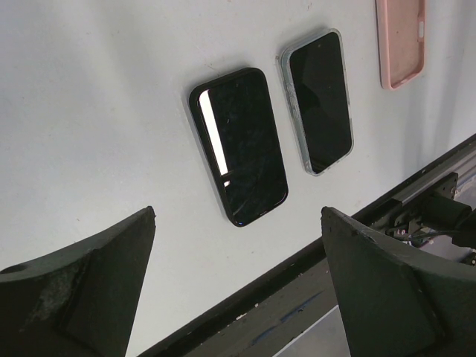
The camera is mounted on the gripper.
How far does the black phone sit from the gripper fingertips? approx. 13.7 cm
